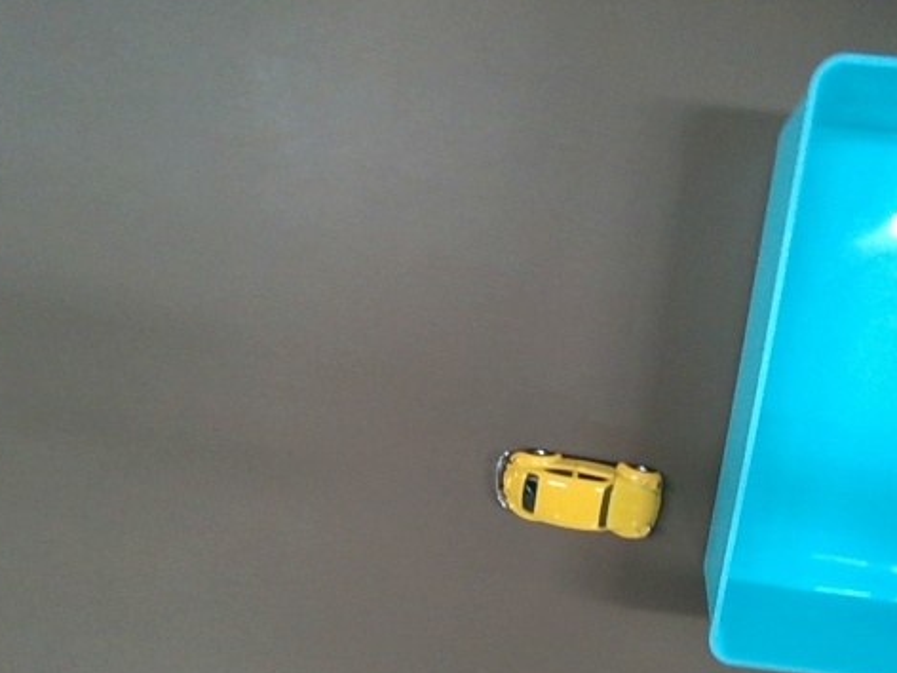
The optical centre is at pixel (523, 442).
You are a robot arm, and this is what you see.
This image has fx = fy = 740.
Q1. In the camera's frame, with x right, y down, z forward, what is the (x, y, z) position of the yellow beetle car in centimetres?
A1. [3.9, 3.4, 47.6]

